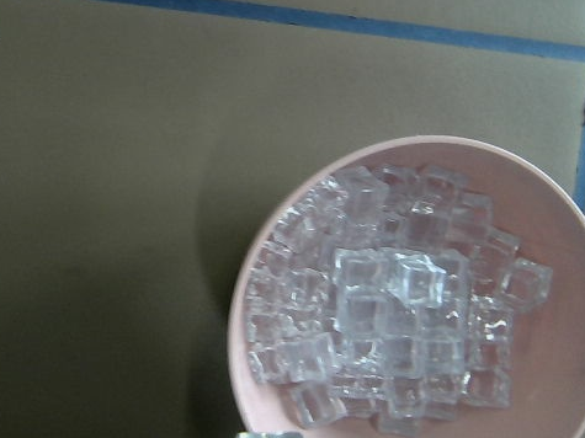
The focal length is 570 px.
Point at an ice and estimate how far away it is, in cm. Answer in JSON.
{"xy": [318, 409], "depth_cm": 33.7}
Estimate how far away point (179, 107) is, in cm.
36.0
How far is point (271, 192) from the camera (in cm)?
37.0
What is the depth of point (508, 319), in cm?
33.8
